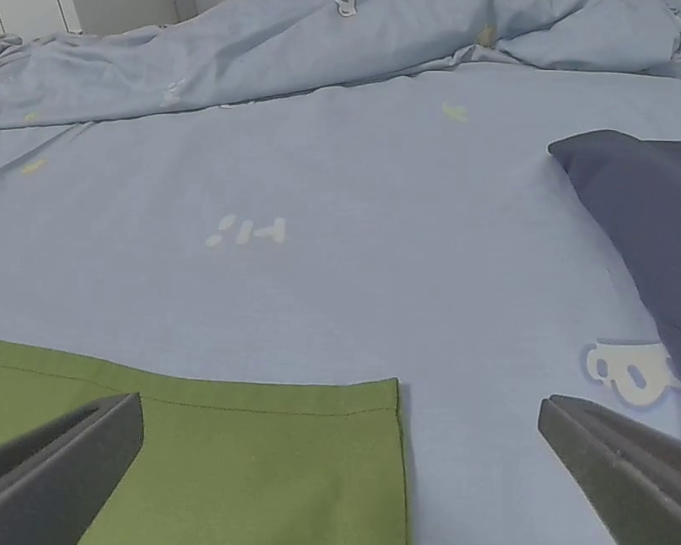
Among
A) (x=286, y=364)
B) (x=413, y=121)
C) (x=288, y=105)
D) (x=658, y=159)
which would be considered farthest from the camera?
(x=288, y=105)

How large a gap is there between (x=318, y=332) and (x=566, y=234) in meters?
0.150

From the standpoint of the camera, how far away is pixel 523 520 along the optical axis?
0.137 meters

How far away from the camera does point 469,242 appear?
0.239 meters

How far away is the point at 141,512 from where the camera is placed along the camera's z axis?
0.145 meters

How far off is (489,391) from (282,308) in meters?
0.105

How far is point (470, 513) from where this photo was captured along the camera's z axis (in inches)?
5.57

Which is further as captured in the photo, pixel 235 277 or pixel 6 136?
pixel 6 136

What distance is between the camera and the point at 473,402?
0.172 metres

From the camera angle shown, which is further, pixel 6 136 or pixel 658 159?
pixel 6 136

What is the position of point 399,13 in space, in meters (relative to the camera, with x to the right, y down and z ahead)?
(0.070, -0.295, 0.444)

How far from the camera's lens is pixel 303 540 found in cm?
13.8

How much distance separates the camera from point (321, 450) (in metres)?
0.163

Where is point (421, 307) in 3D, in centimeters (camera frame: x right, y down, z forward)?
(3.9, 1.7, 21.2)

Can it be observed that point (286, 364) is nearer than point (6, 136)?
Yes

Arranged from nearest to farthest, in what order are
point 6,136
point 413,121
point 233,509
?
point 233,509, point 413,121, point 6,136

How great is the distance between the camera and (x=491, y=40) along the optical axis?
1.491 feet

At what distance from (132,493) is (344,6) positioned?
522 mm

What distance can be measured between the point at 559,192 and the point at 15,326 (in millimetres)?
345

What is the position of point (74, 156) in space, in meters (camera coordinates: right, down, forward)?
(-0.274, -0.111, 0.394)

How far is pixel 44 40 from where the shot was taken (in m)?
0.786

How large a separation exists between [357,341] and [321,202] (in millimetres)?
116

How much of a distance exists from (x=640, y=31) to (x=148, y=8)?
4.578 feet
